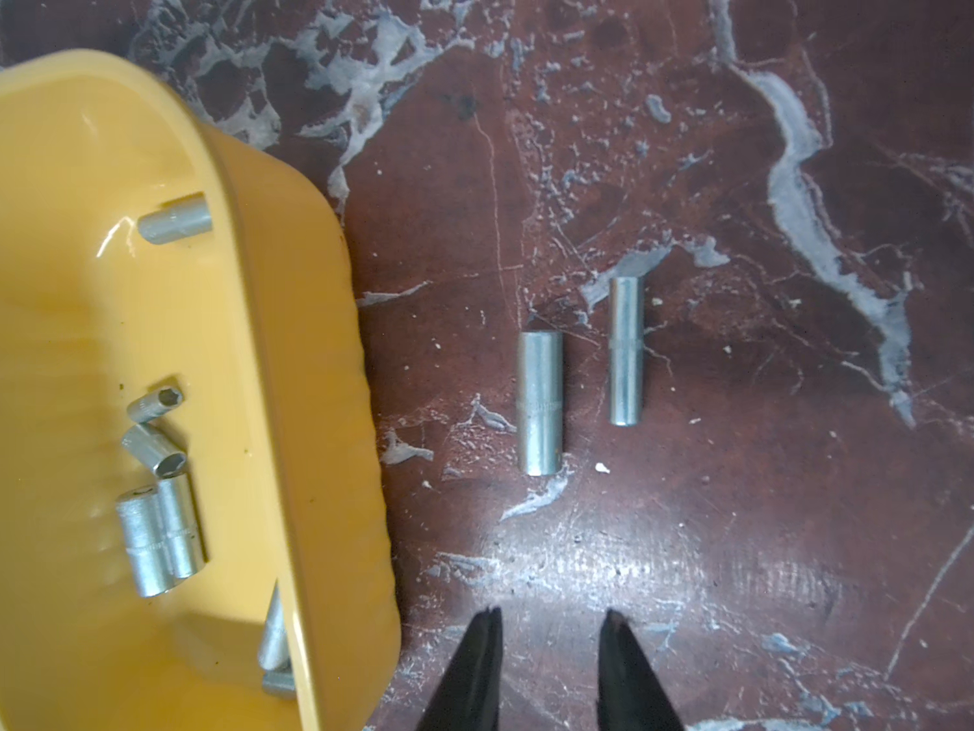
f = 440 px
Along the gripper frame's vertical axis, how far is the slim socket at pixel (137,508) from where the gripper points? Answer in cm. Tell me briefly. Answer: The gripper should go 5.3 centimetres down.
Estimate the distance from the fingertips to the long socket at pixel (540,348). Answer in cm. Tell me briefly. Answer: Estimated at 8.3 centimetres.
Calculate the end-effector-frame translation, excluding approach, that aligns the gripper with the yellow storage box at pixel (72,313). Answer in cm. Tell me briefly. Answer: 21.8 centimetres to the left and 2.6 centimetres up, roughly.
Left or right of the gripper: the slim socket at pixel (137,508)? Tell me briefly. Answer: Left, as far as I can tell.
